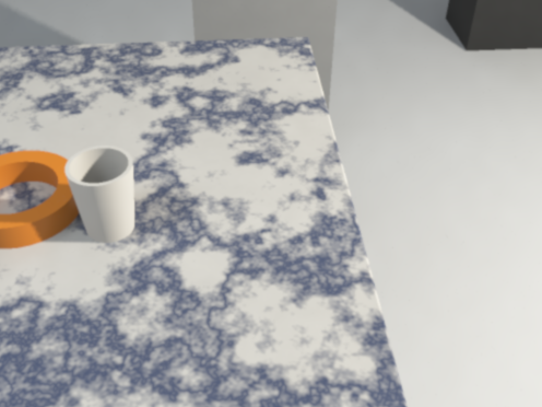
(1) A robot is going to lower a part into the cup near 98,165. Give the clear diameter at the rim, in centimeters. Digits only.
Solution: 4.9
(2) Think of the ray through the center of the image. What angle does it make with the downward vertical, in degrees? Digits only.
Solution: 50
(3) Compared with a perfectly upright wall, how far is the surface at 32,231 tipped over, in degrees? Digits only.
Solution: 0
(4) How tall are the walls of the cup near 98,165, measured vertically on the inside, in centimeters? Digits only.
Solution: 6.6
